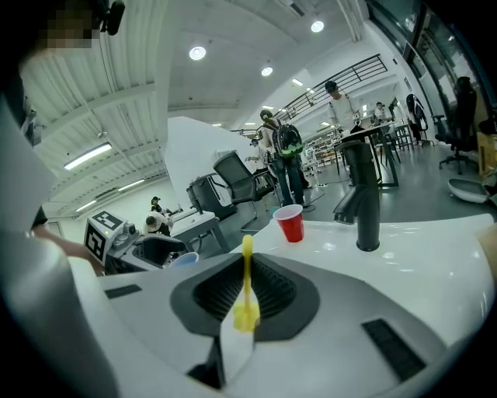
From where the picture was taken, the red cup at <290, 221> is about 253mm away.
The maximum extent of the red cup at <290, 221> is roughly 91mm.
